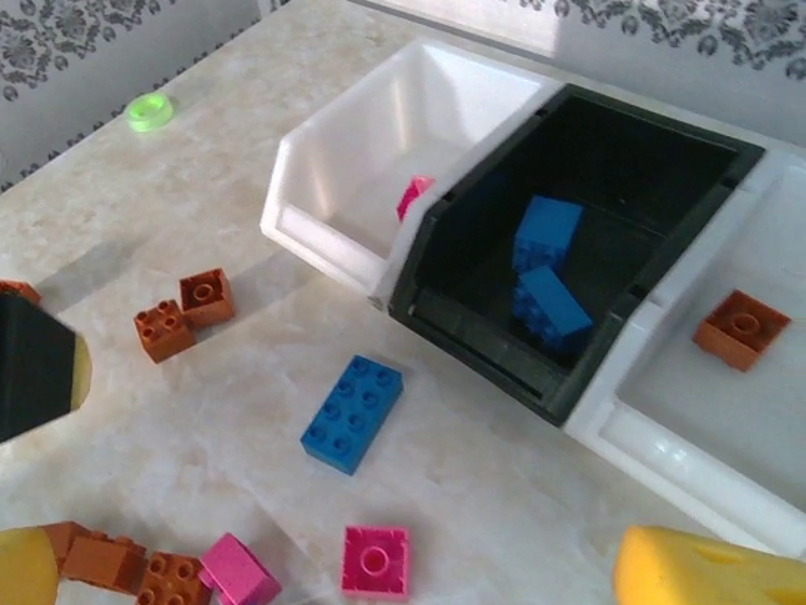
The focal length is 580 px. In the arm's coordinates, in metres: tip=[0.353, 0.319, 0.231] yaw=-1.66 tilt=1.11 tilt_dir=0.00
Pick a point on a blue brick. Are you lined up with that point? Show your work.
Blue brick: pixel (337, 438)
Going straight down, the gripper lands: below the image
Gap right in the image: about -0.033 m
Gap up in the image: about 0.122 m
Image right, in the arm's axes = (cos(yaw), sin(yaw)) = (cos(-1.66), sin(-1.66)) = (-0.089, -0.996)
Image up, in the arm's axes = (-sin(yaw), cos(yaw)) = (0.996, -0.089)
Move = gap right * image right + gap up * image up = -0.033 * (-0.089, -0.996) + 0.122 * (0.996, -0.089) = (0.124, 0.022) m
New position = tip + move = (0.353, 0.319) + (0.124, 0.022) = (0.477, 0.341) m
Length of the move = sqrt(0.124^2 + 0.022^2) = 0.126 m
Lined up (within 0.02 m)? 0.126 >= 0.02, so no
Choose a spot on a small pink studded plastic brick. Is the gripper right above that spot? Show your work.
Small pink studded plastic brick: pixel (232, 568)
Going straight down, the gripper lands: below the image
Gap right in the image: about -0.085 m
Gap up in the image: about 0.053 m
Image right, in the arm's axes = (cos(yaw), sin(yaw)) = (cos(-1.66), sin(-1.66)) = (-0.089, -0.996)
Image up, in the arm's axes = (-sin(yaw), cos(yaw)) = (0.996, -0.089)
Move = gap right * image right + gap up * image up = -0.085 * (-0.089, -0.996) + 0.053 * (0.996, -0.089) = (0.060, 0.080) m
New position = tip + move = (0.353, 0.319) + (0.060, 0.080) = (0.413, 0.399) m
Length of the move = sqrt(0.060^2 + 0.080^2) = 0.100 m
Lined up (within 0.02 m)? 0.100 >= 0.02, so no
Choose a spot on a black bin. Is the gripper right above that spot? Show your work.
Black bin: pixel (649, 176)
Going straight down, the gripper lands: below the image
Gap right in the image: about 0.170 m
Gap up in the image: about 0.265 m
Image right, in the arm's axes = (cos(yaw), sin(yaw)) = (cos(-1.66), sin(-1.66)) = (-0.089, -0.996)
Image up, in the arm's axes = (-sin(yaw), cos(yaw)) = (0.996, -0.089)
Move = gap right * image right + gap up * image up = 0.170 * (-0.089, -0.996) + 0.265 * (0.996, -0.089) = (0.249, -0.193) m
New position = tip + move = (0.353, 0.319) + (0.249, -0.193) = (0.602, 0.126) m
Length of the move = sqrt(0.249^2 + (-0.193)^2) = 0.315 m
Lined up (within 0.02 m)? 0.315 >= 0.02, so no
